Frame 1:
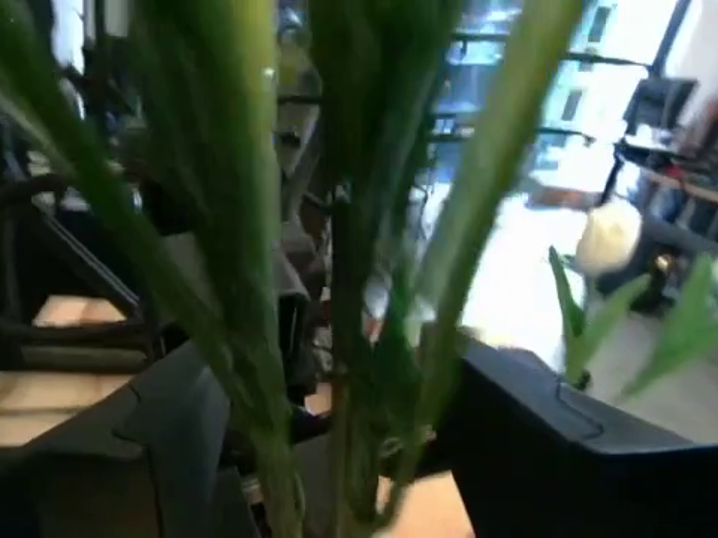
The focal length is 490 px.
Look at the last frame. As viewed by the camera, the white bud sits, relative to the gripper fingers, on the right.
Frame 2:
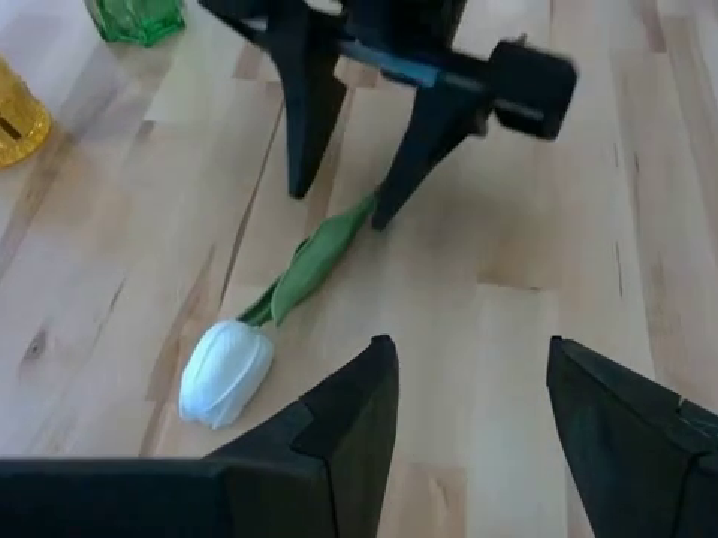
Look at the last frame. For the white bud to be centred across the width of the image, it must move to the right.
